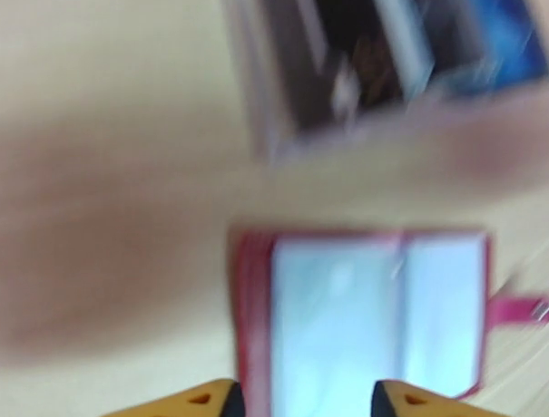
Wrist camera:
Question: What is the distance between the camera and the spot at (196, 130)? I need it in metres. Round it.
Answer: 0.15 metres.

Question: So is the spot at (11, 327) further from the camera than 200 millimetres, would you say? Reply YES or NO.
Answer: NO.

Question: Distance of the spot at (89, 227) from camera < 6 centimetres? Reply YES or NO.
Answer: NO.

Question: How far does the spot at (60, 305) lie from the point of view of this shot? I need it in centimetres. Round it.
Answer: 12 centimetres.

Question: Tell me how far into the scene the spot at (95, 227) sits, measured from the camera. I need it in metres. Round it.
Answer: 0.13 metres.

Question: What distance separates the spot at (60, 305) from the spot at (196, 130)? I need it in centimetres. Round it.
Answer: 9 centimetres.

